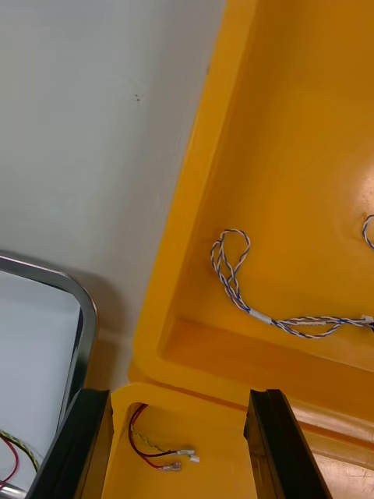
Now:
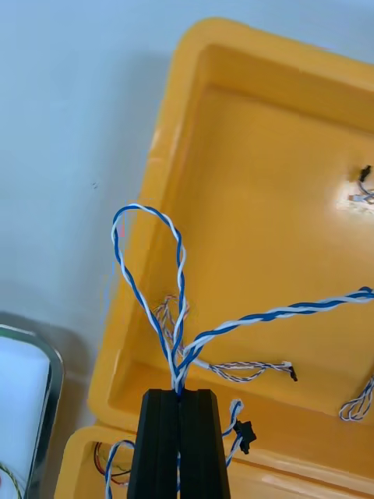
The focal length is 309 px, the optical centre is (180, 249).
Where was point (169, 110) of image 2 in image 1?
out of view
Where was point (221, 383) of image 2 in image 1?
[285, 344]
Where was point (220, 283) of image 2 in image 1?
[288, 216]
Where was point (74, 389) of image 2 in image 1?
[106, 351]
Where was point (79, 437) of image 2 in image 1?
[120, 397]
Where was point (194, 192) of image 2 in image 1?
[259, 101]
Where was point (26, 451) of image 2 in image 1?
[49, 425]
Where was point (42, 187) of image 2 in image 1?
[75, 99]
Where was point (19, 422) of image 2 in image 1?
[42, 390]
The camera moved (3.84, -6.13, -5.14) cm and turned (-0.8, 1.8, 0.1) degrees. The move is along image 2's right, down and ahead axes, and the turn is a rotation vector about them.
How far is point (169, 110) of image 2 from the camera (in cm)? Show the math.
Match in image 1: out of view, so can't triangulate
Depth by eye: about 20.6 cm
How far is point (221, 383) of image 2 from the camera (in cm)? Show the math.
Match in image 1: (285, 344)
Lens distortion: small
With the camera's turn undone = (285, 344) rotated by (0.8, -1.8, -0.1) degrees = (274, 338)
Disparity in x = 274 - 221 = 53 px
Pixels from centre = 274 - 180 = 94 px
Depth = (focal length * move right - pixels from centre * move ahead) / disparity = (309 * 3.84 - 94 * (-5.14)) / 53 = (1186.56 - (-483.16)) / 53 = 1669.72 / 53 = 31.5 cm
